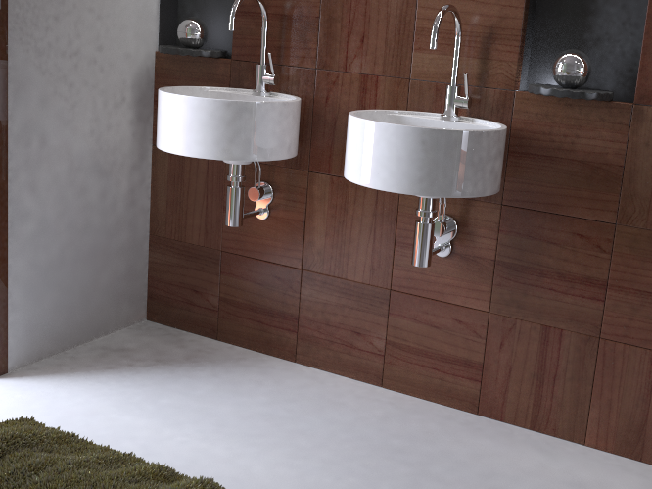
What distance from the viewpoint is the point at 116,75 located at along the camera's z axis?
2792 millimetres

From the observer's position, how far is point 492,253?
2.45 meters

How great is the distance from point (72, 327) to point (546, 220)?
154cm

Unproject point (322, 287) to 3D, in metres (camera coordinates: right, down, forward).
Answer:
(-0.01, 0.14, 2.76)

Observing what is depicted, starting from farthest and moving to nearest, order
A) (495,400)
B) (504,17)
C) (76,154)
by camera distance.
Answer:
1. (76,154)
2. (495,400)
3. (504,17)

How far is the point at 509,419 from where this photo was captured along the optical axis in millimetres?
2520

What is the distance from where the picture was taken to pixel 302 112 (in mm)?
2679

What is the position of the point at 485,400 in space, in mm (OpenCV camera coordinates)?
(466, 455, 2547)

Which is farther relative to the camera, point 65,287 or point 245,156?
point 65,287

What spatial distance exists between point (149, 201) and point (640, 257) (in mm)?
1656

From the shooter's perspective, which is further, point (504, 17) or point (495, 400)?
point (495, 400)

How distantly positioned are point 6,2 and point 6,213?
23.1 inches

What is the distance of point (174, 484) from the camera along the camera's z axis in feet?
3.65

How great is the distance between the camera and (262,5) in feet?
8.50

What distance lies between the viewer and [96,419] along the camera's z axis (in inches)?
94.1

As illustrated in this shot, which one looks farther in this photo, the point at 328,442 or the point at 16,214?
the point at 16,214

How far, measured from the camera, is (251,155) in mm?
2405

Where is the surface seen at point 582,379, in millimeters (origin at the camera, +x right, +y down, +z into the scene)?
(709, 372, 2387)

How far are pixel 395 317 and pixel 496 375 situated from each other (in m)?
0.35

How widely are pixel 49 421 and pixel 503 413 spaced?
1259 millimetres

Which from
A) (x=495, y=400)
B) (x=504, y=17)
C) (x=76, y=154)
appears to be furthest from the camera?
(x=76, y=154)

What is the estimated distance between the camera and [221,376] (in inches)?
107

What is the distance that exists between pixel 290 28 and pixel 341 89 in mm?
255
